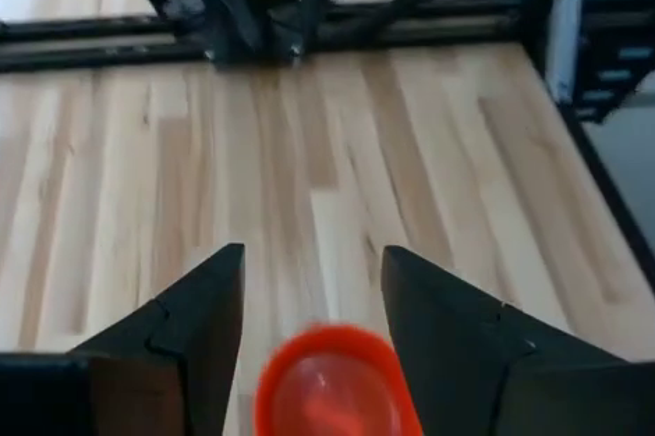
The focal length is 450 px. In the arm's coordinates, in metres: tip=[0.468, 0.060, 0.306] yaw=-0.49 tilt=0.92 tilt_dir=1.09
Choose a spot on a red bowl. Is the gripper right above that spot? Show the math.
Red bowl: at (329, 379)
Spot straight below the gripper: (299, 407)
Gap right in the picture: about 0.024 m
Gap up in the picture: about 0.019 m
Picture right, in the arm's axes = (cos(yaw), sin(yaw)) = (cos(-0.49), sin(-0.49)) = (0.882, -0.471)
Picture up, in the arm's axes = (-sin(yaw), cos(yaw)) = (0.471, 0.882)
Move = gap right * picture right + gap up * picture up = 0.024 * (0.882, -0.471) + 0.019 * (0.471, 0.882) = (0.030, 0.005) m
New position = tip + move = (0.468, 0.060) + (0.030, 0.005) = (0.498, 0.065) m
Length of the move = sqrt(0.030^2 + 0.005^2) = 0.030 m
Lined up (within 0.02 m)? 0.030 >= 0.02, so no
